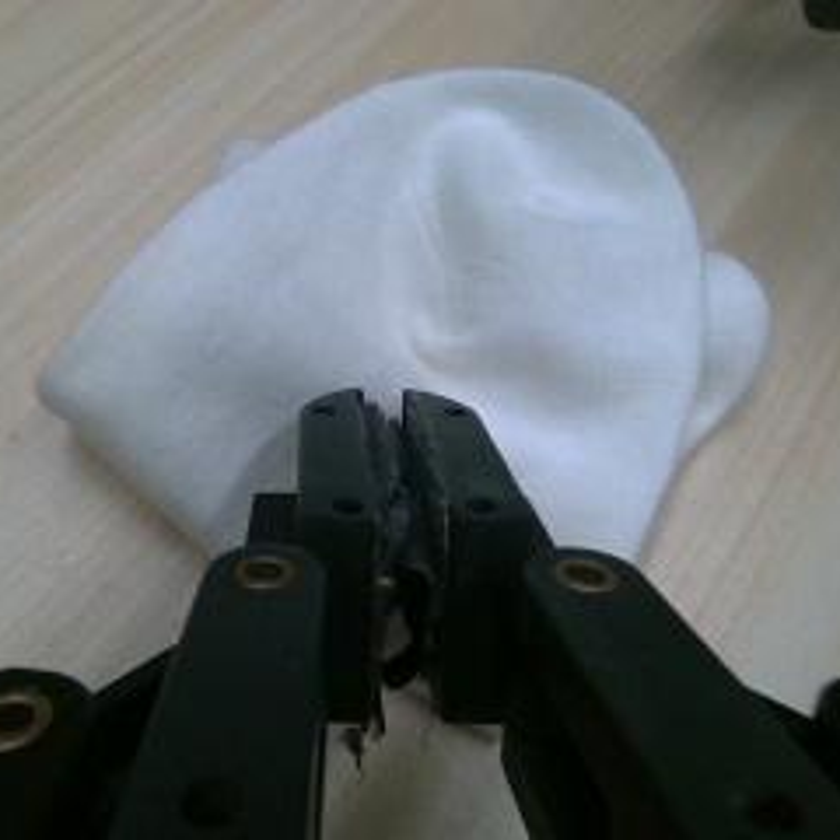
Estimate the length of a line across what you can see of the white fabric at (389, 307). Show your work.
Actual size ≈ 7.3 cm
Endpoints: (228, 163), (643, 534)
Size in the image = √((643 − 228)² + (534 − 163)²) = 557 px
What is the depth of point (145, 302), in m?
0.092
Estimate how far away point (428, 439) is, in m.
0.086
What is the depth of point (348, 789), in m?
0.099
